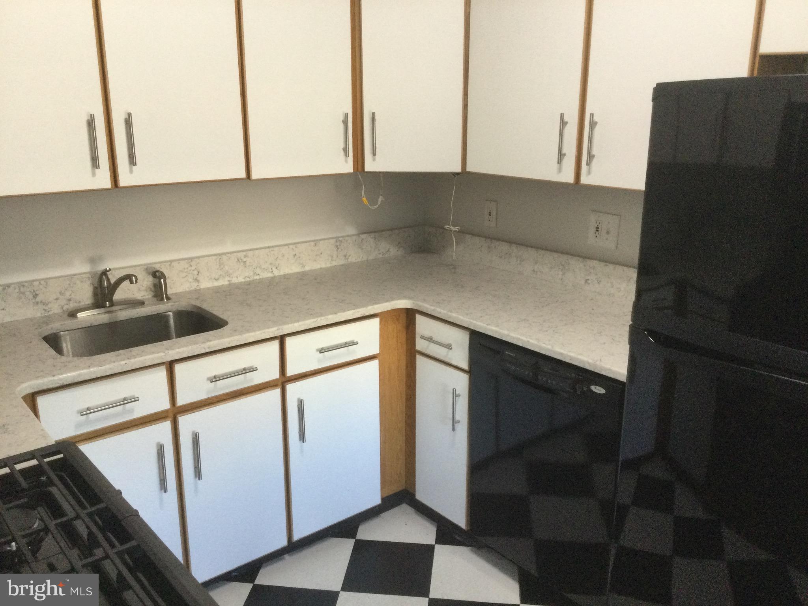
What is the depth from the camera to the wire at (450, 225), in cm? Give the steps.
Edges: (452, 174), (454, 259)
Real size across the line of sight ~ 33.8 cm
Apparent size = sqrt((454 - 452)**2 + (259 - 174)**2) = 85 px
Focal length ~ 720 px
Depth = focal length * real size / apparent size = 720 * 33.8 / 85 = 286.3 cm
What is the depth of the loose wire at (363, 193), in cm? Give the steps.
Edges: (379, 173), (379, 206)
Real size across the line of sight ~ 13.1 cm
Apparent size = 206 - 173 = 33 px
Depth = focal length * real size / apparent size = 720 * 13.1 / 33 = 285.8 cm
